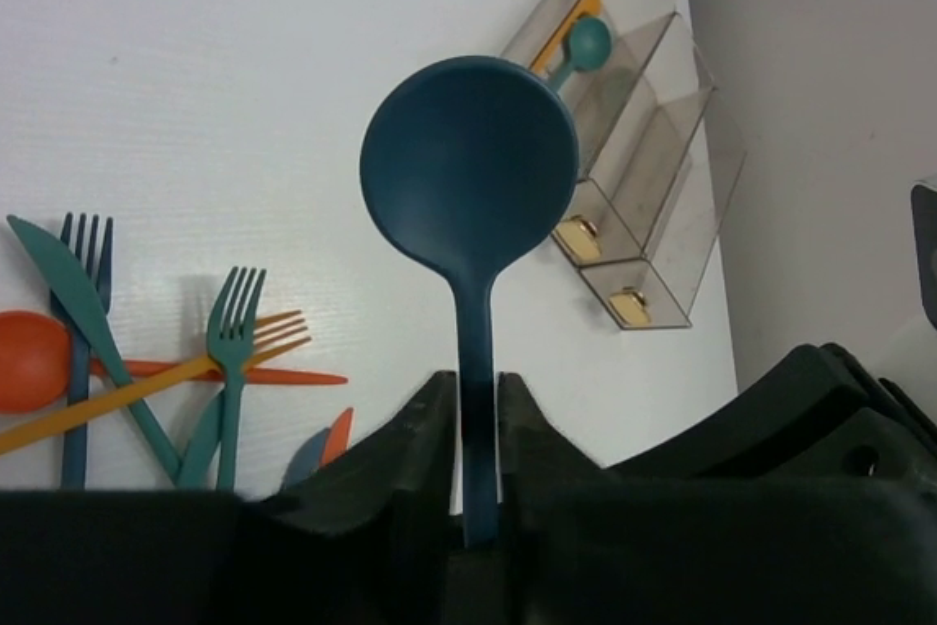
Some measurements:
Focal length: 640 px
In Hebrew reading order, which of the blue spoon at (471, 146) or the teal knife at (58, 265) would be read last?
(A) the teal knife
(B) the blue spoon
A

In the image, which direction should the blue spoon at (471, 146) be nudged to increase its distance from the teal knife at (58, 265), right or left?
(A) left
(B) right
B

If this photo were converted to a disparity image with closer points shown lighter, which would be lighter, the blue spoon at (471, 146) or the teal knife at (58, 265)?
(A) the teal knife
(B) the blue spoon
B

